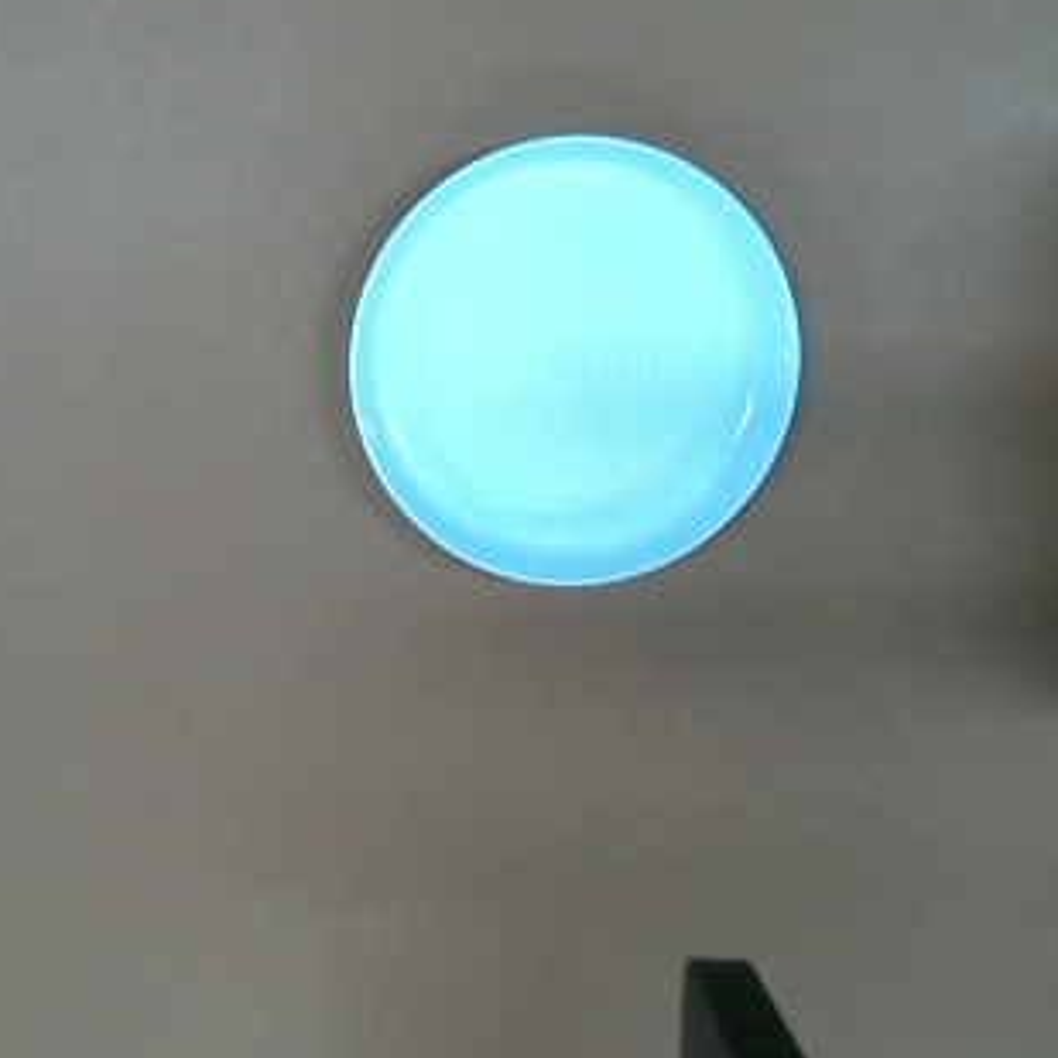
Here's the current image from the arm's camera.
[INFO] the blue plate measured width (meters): 0.186
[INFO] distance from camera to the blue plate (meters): 0.564
